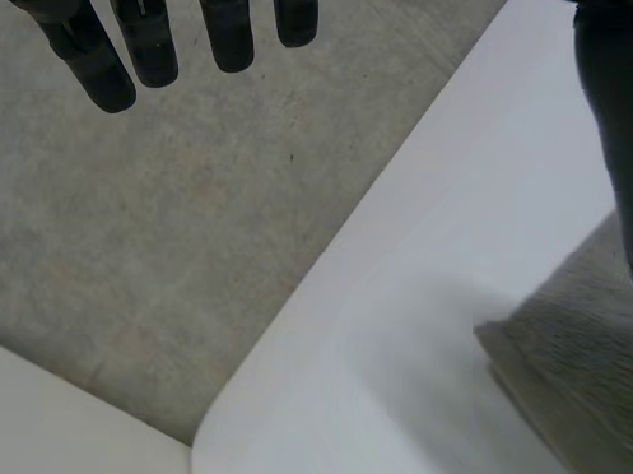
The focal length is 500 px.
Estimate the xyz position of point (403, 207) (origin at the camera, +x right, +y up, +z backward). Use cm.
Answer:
(8.6, 3.0, -49.7)

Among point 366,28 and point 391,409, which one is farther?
point 366,28

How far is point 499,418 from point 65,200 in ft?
1.560

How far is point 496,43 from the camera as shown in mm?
556

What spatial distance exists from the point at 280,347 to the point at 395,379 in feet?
0.709

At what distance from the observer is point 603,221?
0.942 feet

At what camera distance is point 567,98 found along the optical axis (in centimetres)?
38.6

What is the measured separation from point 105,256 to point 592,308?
1.578 ft

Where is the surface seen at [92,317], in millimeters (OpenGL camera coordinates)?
(-255, -92, -563)

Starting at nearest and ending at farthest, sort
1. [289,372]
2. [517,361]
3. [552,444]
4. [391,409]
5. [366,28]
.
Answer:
[552,444] < [517,361] < [391,409] < [289,372] < [366,28]

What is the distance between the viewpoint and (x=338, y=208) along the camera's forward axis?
60.9cm

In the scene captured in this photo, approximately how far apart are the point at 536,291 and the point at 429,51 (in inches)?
15.80

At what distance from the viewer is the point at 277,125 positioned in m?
0.575

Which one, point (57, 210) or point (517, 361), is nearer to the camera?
point (517, 361)

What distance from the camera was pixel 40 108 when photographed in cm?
51.1

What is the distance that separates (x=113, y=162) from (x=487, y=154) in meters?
0.382

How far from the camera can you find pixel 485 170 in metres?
0.413

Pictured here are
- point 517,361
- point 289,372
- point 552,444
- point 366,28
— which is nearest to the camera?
point 552,444

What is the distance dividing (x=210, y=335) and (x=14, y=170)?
0.280 meters

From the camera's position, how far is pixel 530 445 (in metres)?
0.241

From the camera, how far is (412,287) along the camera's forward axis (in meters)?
0.398

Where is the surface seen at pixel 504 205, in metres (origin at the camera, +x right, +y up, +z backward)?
(0.137, 0.023, -0.366)

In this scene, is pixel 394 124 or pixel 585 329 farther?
pixel 394 124
